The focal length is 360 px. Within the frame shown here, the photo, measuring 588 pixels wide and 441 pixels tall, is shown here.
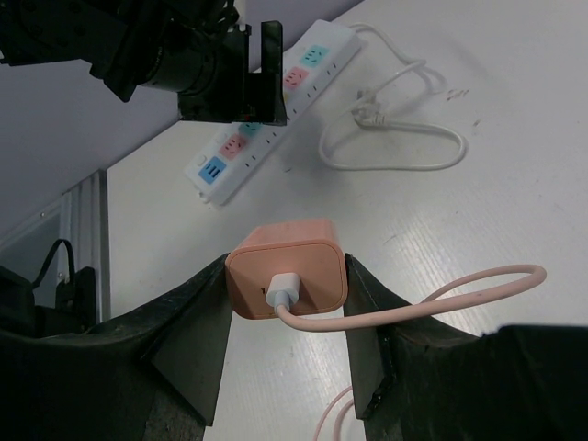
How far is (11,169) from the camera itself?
0.59 meters

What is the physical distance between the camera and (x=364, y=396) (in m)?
0.09

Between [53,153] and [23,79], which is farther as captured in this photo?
[53,153]

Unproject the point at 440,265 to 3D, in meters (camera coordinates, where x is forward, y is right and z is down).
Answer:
(0.343, 0.132, 0.044)

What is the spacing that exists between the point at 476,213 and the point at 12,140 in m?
0.66

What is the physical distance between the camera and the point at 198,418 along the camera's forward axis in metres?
0.10

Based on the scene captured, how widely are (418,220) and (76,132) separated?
545 millimetres

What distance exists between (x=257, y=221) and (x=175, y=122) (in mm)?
290

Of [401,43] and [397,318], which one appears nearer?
[397,318]

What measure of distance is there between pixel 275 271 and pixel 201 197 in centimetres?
41.1

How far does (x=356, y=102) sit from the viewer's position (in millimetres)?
466

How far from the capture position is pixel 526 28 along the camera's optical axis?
410 millimetres

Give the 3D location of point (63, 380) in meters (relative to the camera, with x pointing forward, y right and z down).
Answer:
(0.047, -0.031, 0.021)

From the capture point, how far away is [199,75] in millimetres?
307

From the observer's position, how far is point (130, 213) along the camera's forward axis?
568 millimetres

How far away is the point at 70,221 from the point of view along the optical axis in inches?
24.28

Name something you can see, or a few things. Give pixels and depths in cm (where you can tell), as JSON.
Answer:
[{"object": "pink charger plug", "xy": [287, 262], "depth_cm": 12.5}, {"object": "pink cable", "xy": [441, 294]}]
